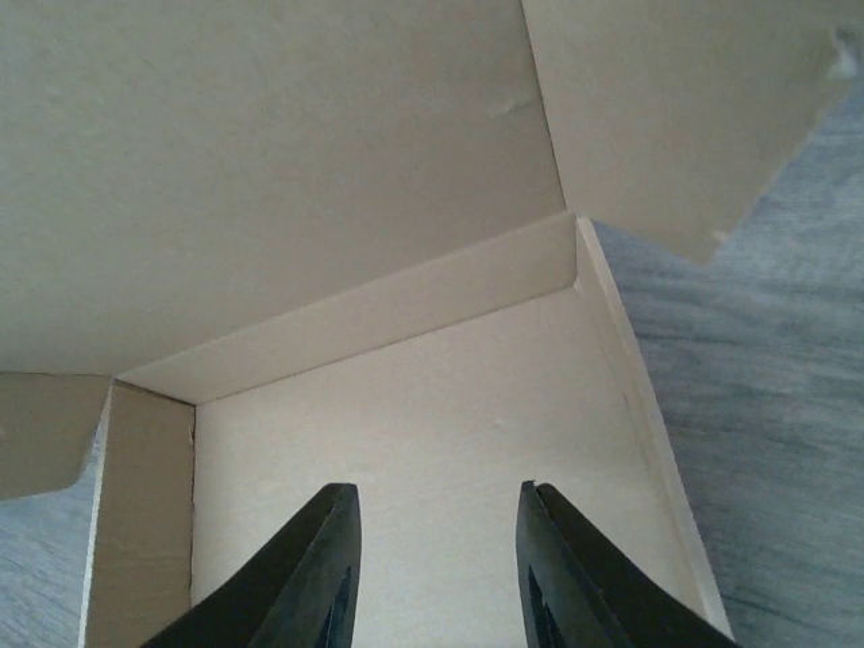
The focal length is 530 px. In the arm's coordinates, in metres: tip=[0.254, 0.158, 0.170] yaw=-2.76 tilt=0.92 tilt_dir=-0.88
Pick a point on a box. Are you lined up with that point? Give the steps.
Box: at (338, 276)
Spot straight below the gripper: (569, 540)
Gap right in the picture ≈ -0.070 m
Gap up in the picture ≈ 0.098 m
Picture right, in the arm's axes = (cos(yaw), sin(yaw)) = (cos(-2.76), sin(-2.76)) = (-0.928, -0.372)
Picture up, in the arm's axes = (-sin(yaw), cos(yaw)) = (0.372, -0.928)
Move = gap right · picture right + gap up · picture up = -0.070 · (-0.928, -0.372) + 0.098 · (0.372, -0.928) = (0.101, -0.065) m
New position = tip + move = (0.254, 0.158) + (0.101, -0.065) = (0.355, 0.093) m
Length of the move = √(0.101² + (-0.065)²) = 0.120 m
Lined up (within 0.02 m)? 0.120 ≥ 0.02, so no
